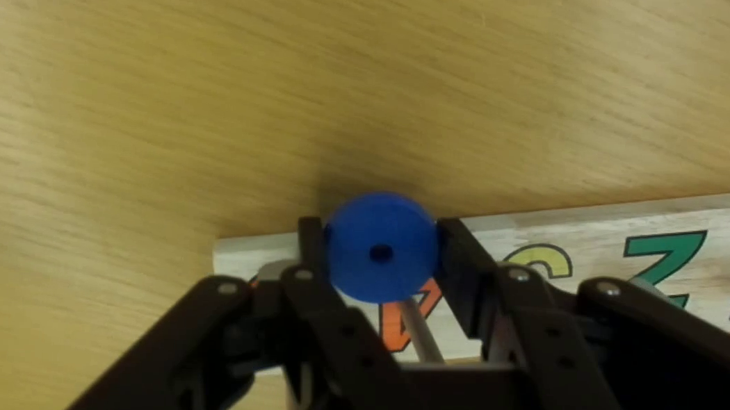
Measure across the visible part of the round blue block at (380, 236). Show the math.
Physical size: about 3.6 cm
Opposite edges: (375, 192), (389, 302)
Size in pixels = sqrt((389 - 375)^2 + (302 - 192)^2) = 111 px
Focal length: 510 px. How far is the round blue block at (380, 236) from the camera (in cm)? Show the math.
Depth = focal length * physical size / size in pixels = 510 * 3.6 / 111 = 16.5 cm
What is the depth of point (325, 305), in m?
0.110
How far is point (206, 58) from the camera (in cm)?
15.9
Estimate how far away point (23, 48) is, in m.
0.157
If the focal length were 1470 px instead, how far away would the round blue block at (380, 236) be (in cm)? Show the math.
Depth = focal length * physical size / size in pixels = 1470 * 3.6 / 111 = 47.7 cm
